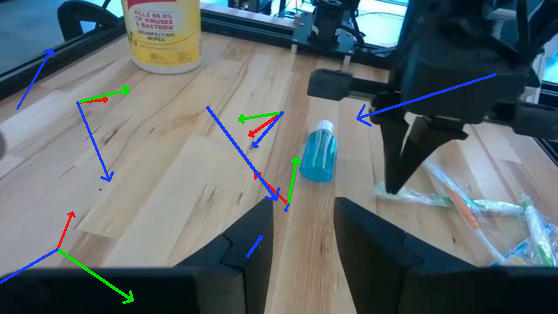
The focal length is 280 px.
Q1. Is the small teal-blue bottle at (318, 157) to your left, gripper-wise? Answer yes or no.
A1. no

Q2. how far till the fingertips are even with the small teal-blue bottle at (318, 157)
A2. Roughly 7.7 in ahead of the tips.

